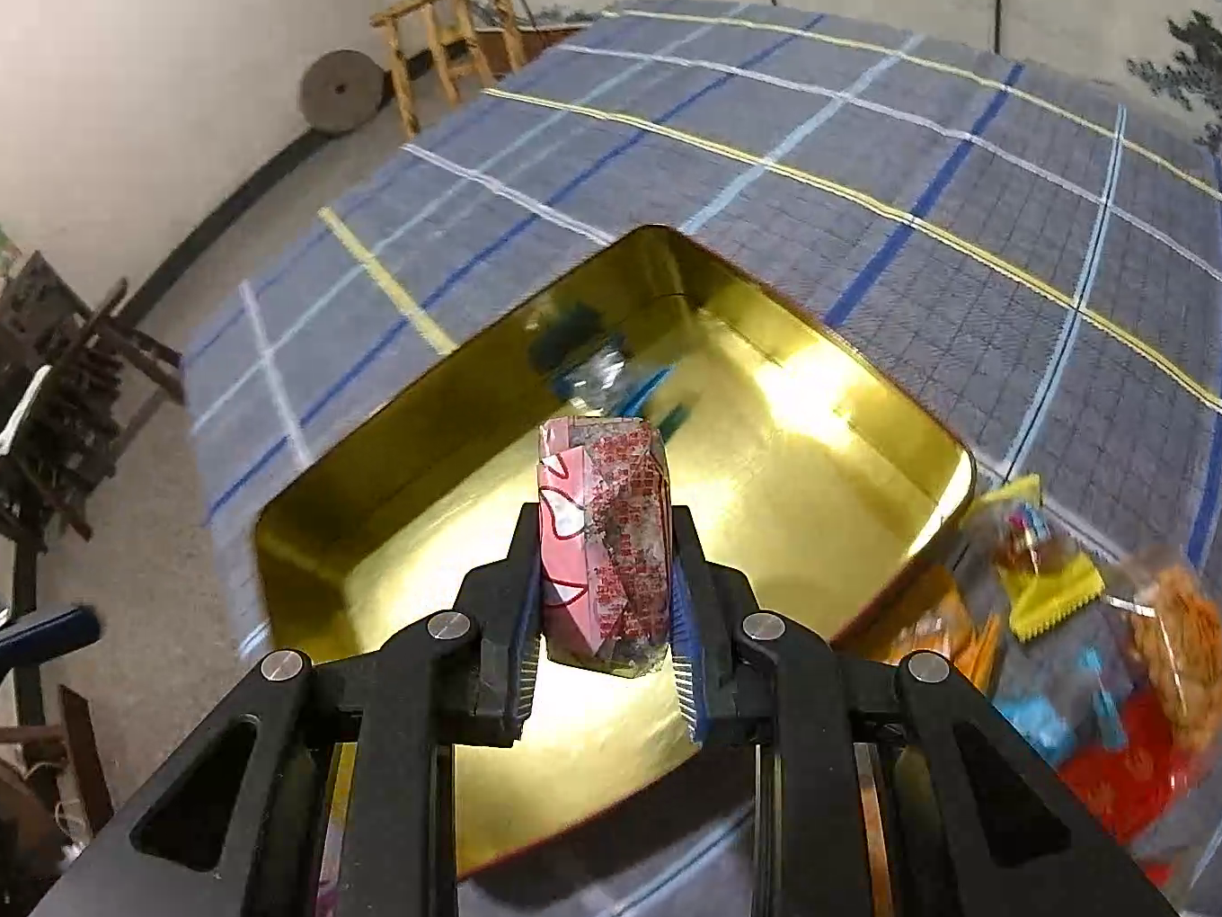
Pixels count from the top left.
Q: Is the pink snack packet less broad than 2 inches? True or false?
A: True.
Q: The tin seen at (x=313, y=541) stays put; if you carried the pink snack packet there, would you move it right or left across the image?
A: Left.
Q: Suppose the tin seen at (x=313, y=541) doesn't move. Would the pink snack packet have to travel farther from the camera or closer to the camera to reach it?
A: Farther.
